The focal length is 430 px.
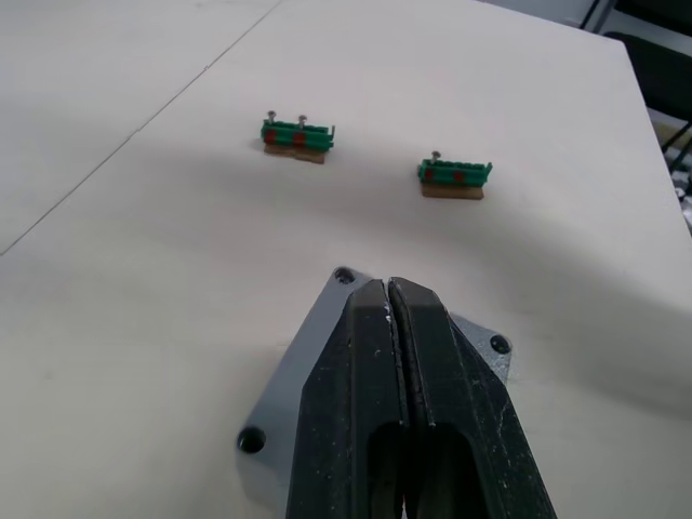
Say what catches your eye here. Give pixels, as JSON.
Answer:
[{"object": "flat lid", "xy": [297, 378]}]

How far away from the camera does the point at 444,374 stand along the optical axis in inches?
2.48

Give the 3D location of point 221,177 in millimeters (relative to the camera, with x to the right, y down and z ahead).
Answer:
(-82, -52, 276)

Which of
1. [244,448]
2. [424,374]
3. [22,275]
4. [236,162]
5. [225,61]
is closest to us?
[424,374]

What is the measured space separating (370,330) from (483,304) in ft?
0.58

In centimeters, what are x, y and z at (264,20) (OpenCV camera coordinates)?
(-8.8, -25.3, 44.7)

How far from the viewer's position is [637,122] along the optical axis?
1.376 feet

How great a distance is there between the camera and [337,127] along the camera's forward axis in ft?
1.08

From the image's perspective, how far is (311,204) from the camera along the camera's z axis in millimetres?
271

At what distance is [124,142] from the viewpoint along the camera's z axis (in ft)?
0.94

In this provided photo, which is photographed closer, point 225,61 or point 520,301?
point 520,301

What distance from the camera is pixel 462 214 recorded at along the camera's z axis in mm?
286

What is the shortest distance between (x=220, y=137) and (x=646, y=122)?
412 millimetres

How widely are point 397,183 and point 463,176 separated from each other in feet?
0.15

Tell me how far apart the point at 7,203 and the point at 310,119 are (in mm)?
205

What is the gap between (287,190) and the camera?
10.89 inches

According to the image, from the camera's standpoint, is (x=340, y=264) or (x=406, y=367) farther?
(x=340, y=264)

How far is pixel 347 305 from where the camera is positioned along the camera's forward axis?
82 mm
